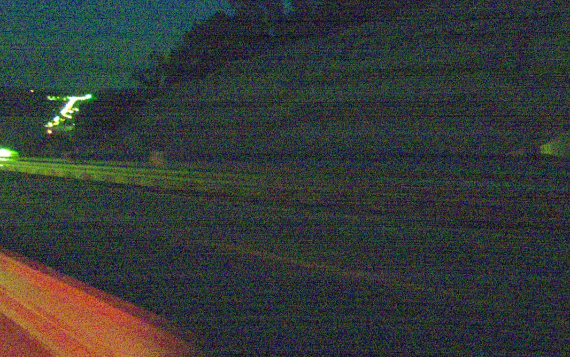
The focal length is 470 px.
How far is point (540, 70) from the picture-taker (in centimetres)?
4389

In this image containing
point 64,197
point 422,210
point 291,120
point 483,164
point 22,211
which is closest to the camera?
point 422,210

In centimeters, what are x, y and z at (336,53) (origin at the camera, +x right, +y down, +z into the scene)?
(688, -1615, 6144)

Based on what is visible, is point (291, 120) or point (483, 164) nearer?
point (483, 164)

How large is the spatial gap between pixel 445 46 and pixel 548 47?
1089 centimetres

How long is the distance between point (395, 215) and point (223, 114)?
227 ft

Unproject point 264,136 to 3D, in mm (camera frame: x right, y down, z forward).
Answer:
(-3017, -6090, 69332)

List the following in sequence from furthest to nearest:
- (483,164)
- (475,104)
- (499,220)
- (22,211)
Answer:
(475,104) → (483,164) → (22,211) → (499,220)

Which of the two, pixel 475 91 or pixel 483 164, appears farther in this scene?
pixel 475 91

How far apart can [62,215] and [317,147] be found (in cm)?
4697

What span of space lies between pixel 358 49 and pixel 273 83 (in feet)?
49.4

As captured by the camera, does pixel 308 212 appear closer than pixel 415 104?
Yes

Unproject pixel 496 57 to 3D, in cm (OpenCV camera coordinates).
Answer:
(2225, -1226, 4758)

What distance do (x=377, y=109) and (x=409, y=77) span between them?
5304 millimetres

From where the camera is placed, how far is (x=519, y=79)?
45.2 m

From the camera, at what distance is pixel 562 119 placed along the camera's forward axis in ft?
139

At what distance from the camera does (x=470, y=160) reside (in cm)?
4394

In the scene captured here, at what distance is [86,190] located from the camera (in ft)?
56.5

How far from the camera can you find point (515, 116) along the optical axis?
4520 centimetres

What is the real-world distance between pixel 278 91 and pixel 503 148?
34971 millimetres

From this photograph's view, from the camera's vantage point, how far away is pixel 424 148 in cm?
4695

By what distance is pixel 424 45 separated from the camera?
52.9 metres

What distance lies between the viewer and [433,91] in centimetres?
5121
